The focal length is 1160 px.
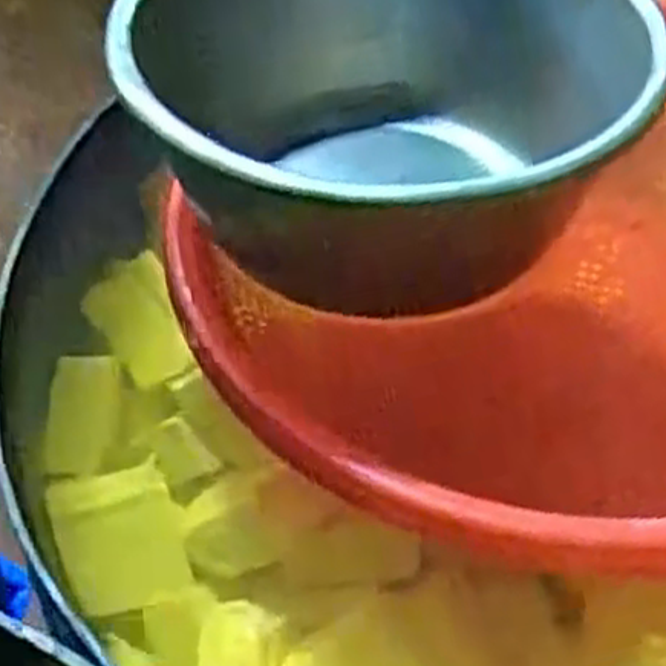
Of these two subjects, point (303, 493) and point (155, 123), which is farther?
point (303, 493)

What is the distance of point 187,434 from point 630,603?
180mm

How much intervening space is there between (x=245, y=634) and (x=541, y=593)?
0.113 m

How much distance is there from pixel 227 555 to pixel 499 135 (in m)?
0.214

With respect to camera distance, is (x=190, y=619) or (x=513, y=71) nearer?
(x=190, y=619)

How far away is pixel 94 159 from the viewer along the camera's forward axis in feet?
1.615

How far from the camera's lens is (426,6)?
488 mm

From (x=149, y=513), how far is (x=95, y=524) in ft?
0.068

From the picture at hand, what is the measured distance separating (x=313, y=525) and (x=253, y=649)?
0.052m

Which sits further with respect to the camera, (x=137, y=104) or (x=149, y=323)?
(x=149, y=323)

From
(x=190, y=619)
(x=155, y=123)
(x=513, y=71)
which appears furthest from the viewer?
(x=513, y=71)

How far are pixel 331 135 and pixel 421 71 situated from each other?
0.160 ft

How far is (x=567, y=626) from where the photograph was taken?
0.436 m

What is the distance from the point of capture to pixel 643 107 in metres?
0.380

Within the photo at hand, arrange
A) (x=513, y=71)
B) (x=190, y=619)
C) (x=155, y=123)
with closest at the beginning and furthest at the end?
(x=155, y=123) → (x=190, y=619) → (x=513, y=71)

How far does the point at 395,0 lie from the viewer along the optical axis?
18.96 inches

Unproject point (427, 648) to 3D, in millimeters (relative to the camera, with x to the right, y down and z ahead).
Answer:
(36, 118, 433)

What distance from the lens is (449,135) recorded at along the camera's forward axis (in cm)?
51.2

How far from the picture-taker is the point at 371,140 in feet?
1.676

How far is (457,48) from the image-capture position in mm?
485

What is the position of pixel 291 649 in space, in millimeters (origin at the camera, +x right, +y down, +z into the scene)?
(-15, 113, 412)

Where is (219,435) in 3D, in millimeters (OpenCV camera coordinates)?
(-44, 40, 447)

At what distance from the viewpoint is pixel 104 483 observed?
1.470 feet
